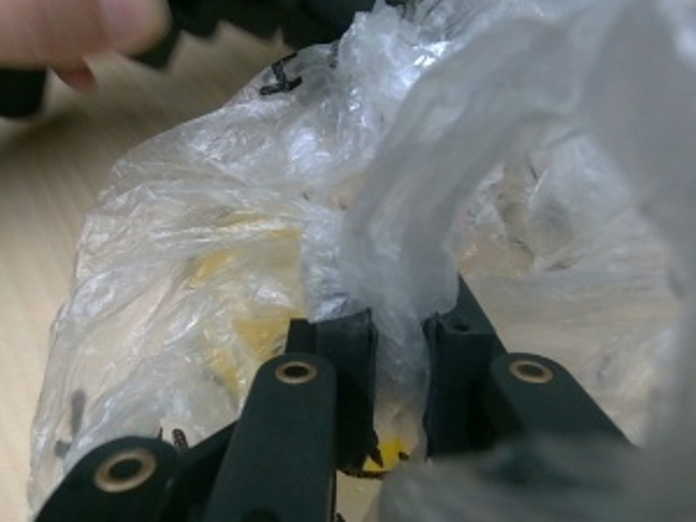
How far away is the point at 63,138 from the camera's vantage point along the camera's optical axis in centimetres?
19.5

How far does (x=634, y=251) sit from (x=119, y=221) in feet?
0.529

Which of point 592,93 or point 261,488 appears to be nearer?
point 261,488

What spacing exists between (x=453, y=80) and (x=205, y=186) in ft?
0.298

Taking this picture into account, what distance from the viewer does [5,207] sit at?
0.593 feet

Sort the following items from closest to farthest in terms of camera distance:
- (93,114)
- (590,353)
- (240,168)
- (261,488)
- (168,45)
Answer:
(261,488)
(590,353)
(168,45)
(240,168)
(93,114)

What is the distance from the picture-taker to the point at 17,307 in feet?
0.525

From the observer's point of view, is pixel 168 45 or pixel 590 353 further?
pixel 168 45

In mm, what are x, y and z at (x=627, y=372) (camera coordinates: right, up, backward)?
(66, -26, -120)

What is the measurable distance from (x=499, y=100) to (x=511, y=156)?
19mm

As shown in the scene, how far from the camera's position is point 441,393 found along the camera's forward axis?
8.3 cm

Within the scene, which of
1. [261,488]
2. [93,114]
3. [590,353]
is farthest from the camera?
[93,114]

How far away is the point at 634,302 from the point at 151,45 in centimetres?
15.0

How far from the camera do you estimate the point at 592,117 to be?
0.548 ft

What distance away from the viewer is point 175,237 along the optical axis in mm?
163

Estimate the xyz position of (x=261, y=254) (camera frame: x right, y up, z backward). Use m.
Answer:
(-0.026, 0.002, -0.153)

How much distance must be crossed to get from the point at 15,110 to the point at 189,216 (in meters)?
0.080

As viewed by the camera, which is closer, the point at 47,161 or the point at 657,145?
the point at 657,145

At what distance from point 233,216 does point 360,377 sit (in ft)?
0.307

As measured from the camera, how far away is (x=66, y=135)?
0.196m

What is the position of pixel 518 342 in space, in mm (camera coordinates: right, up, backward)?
(44, -21, -130)

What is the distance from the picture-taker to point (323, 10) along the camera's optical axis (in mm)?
143

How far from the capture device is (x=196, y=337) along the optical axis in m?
0.134
